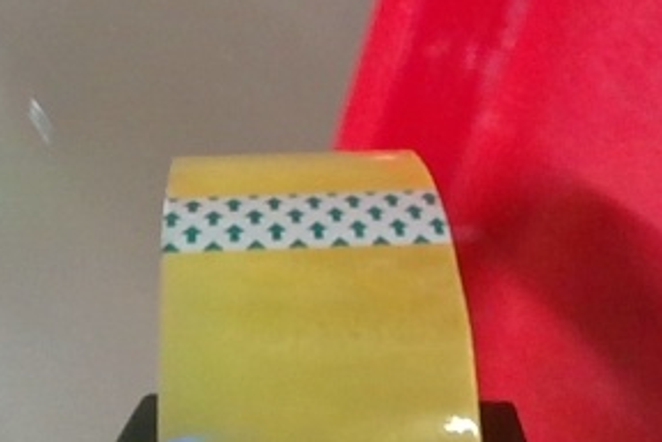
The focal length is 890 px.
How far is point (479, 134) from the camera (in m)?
0.252
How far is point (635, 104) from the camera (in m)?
0.215
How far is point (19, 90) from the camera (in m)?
0.521
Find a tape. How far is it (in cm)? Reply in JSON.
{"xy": [316, 422], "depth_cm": 12.9}
